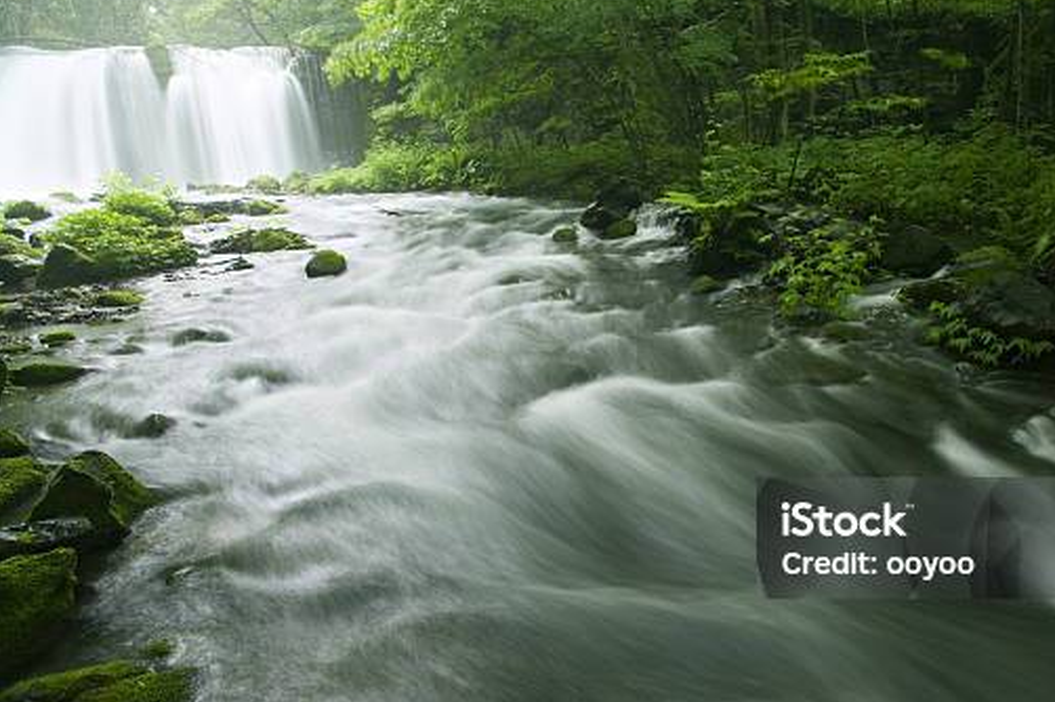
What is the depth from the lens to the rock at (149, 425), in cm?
528.1
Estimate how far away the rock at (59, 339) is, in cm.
728.1
